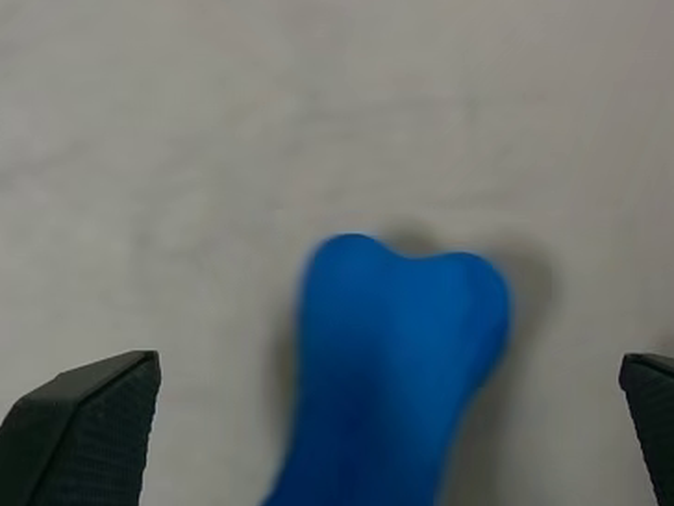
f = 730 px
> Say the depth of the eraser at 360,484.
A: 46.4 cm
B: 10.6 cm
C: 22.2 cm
B
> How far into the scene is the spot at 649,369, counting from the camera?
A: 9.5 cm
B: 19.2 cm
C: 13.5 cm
A
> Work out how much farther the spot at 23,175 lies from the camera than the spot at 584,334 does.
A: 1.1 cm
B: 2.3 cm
B
